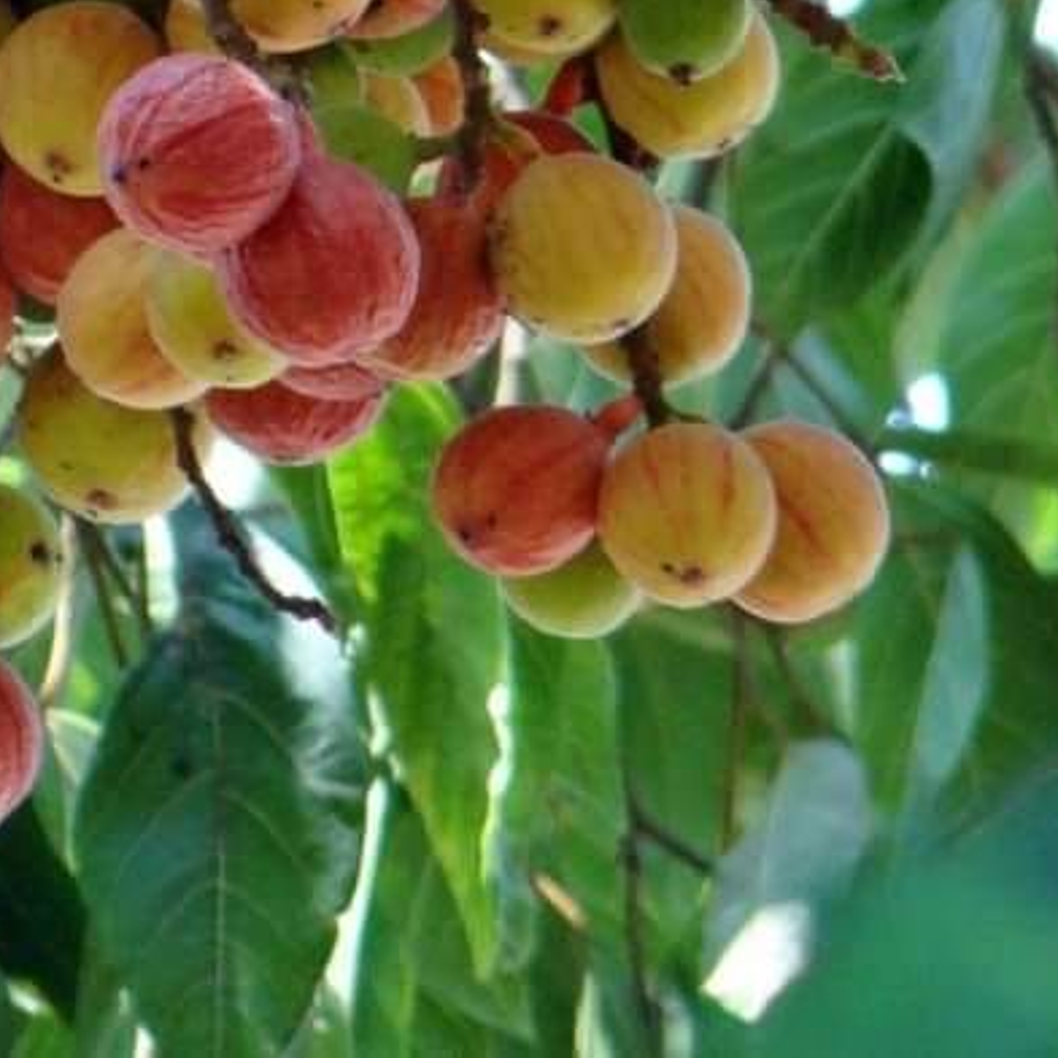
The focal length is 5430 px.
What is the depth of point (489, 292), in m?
0.710
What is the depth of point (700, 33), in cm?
71.0
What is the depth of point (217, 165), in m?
0.647
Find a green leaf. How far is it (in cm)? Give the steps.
Pixel: (425, 643)
Edge pixels: (395, 392), (481, 970)
Size in the image = √((481 − 395)² + (970 − 392)²) = 584 px
Real size ≈ 10.1 cm
Distance from the camera = focal length × real size / size in the image = 5430 × 10.1 / 584 = 93.9 cm
